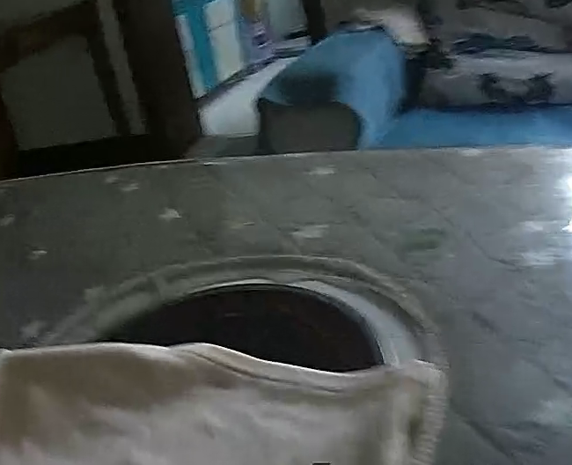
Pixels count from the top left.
range delta point <197, 83> minus point <405, 193> (centimeters): 267.2
estimated depth of point <332, 138> (centimeters): 135.5
point <328, 208> depth from viewpoint (centimeters): 53.7
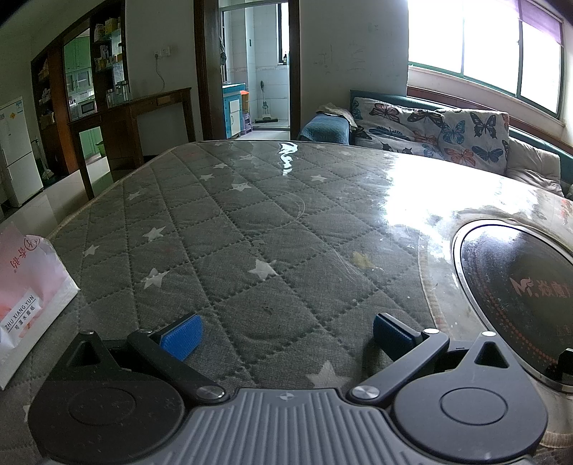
range delta point <255, 264> minus point <384, 357> (centimeters): 6.5
estimated depth of point <308, 221> (centimeters): 24.7
point <94, 297> depth from viewpoint (centimeters): 16.9
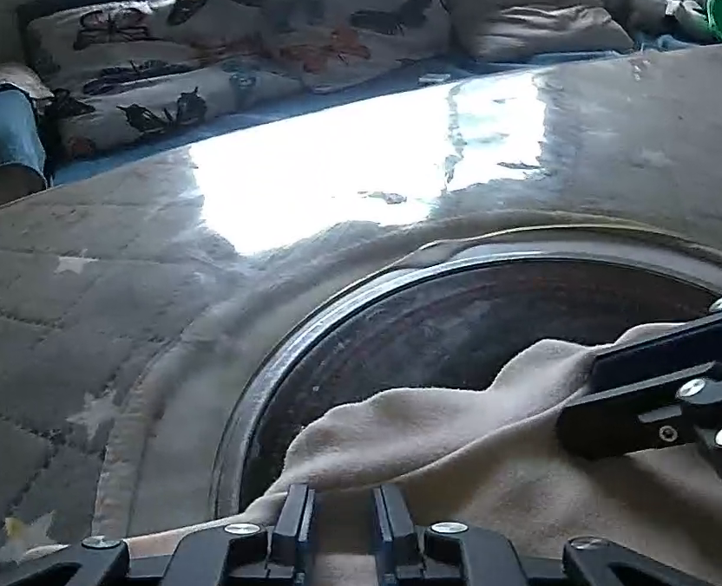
range delta point <109, 424> minus point <567, 511> (centimeters): 5.8
estimated depth of point <635, 190> (centimeters): 32.3
point <95, 1> depth from viewpoint (centimeters): 147.3
